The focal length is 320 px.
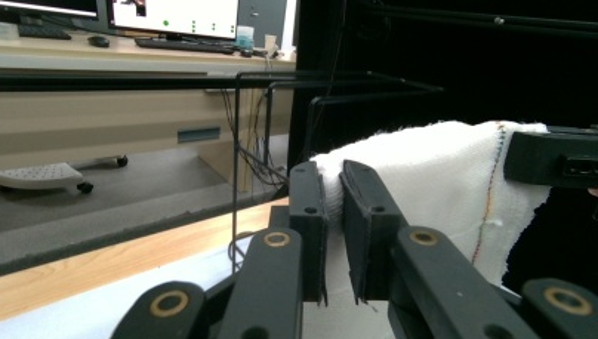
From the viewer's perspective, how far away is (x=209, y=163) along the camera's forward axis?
2.093 m

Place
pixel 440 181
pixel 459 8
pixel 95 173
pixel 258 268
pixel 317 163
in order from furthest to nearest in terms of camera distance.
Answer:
pixel 95 173
pixel 459 8
pixel 440 181
pixel 317 163
pixel 258 268

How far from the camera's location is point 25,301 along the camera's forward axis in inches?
14.27

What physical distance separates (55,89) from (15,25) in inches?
18.92

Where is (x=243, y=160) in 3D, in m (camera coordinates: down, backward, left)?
(-0.048, -1.748, 0.301)

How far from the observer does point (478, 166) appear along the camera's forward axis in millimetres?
154

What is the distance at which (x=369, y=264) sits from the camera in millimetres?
75

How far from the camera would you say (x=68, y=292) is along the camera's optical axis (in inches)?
15.02

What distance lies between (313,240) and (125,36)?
1.811 m

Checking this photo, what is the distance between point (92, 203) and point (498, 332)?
1819 millimetres

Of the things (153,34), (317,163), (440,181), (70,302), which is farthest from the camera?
(153,34)

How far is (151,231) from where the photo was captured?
4.653 ft

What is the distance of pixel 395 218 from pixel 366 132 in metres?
1.505

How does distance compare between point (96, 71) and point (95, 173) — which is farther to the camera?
point (95, 173)

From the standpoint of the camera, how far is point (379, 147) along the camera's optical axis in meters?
0.126

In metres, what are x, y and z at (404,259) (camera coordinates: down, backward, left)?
(0.018, -0.064, -0.021)

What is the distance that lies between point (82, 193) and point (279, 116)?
1.082 m

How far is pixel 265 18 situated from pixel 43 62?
418.4 centimetres

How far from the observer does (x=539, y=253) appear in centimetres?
101.9

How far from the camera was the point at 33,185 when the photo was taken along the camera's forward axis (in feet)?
4.824

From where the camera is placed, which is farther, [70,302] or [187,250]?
[187,250]

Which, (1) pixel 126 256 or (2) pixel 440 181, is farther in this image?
(1) pixel 126 256

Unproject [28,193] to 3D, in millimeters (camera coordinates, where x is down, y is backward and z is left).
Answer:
(115, -1535, 1311)
